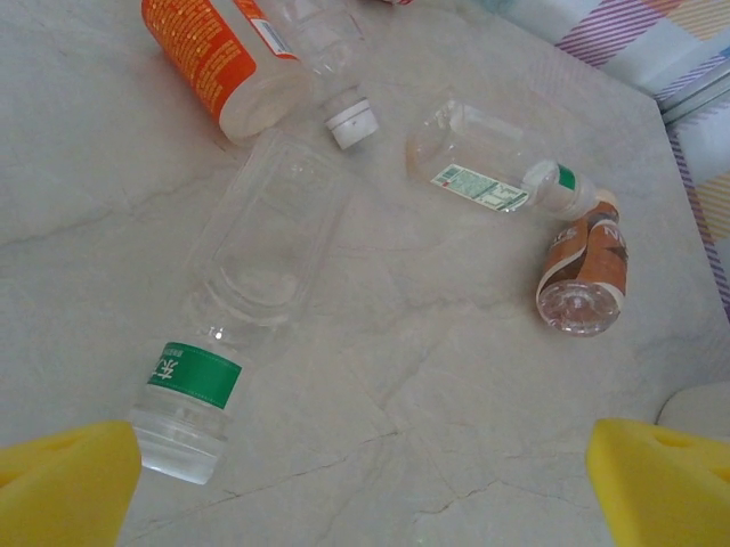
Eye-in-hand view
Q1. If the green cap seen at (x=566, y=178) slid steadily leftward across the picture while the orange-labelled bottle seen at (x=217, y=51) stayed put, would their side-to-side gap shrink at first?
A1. yes

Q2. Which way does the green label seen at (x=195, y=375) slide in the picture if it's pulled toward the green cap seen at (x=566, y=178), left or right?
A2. right

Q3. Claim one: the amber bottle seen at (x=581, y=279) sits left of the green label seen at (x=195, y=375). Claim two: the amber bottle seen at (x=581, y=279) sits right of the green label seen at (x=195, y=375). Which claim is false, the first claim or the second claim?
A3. the first claim

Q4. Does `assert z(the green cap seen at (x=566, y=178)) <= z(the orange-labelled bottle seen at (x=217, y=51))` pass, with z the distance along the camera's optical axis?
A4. no

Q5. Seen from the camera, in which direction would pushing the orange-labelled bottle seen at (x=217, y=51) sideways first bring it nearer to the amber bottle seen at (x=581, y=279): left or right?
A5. right

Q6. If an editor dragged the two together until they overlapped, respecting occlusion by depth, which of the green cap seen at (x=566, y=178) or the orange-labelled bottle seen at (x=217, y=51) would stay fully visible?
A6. the orange-labelled bottle

